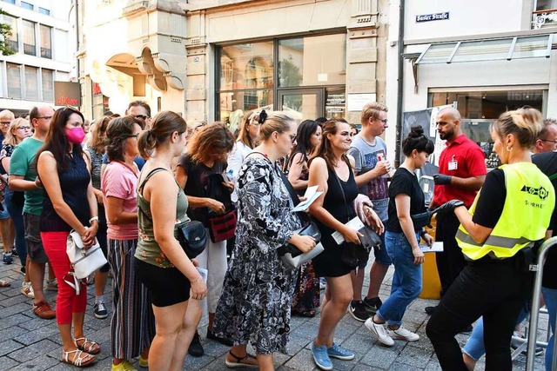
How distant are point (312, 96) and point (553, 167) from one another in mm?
8262

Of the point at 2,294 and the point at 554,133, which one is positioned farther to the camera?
the point at 2,294

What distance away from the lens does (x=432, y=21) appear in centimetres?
899

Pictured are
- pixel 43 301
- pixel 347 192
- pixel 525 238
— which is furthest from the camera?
pixel 43 301

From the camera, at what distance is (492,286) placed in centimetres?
245

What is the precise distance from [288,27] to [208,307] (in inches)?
332

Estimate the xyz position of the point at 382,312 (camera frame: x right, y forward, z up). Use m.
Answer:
(0.87, 3.89, -1.07)

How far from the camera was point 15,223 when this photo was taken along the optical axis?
538 centimetres

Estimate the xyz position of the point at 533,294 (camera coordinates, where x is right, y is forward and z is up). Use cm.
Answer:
(138, 250, -59)

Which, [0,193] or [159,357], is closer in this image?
[159,357]

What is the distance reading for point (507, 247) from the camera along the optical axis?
243 centimetres

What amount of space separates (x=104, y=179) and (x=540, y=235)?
2774 millimetres

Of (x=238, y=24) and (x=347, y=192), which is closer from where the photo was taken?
(x=347, y=192)

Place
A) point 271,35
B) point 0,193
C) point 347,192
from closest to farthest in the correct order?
point 347,192 → point 0,193 → point 271,35

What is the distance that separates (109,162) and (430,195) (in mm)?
4865

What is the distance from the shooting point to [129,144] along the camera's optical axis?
3369mm

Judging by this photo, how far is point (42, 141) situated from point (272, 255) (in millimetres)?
2534

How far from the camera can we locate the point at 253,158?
296 centimetres

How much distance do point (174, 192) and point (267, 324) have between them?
1.12m

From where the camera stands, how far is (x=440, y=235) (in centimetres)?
429

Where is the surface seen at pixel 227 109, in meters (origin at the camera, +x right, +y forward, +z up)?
(-1.36, 12.41, 2.05)

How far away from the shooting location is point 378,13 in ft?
31.3

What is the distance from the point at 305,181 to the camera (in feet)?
15.5
